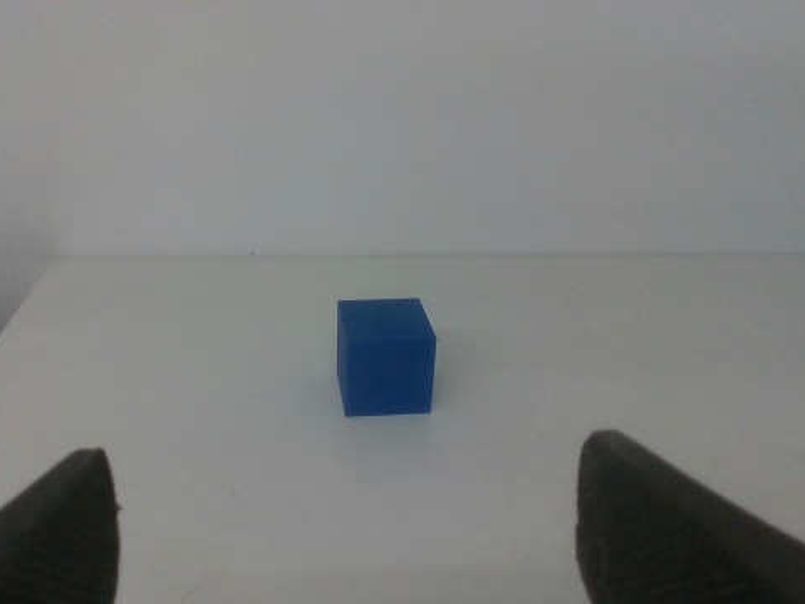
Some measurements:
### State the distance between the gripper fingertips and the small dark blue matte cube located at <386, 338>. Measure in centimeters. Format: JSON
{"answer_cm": 29}

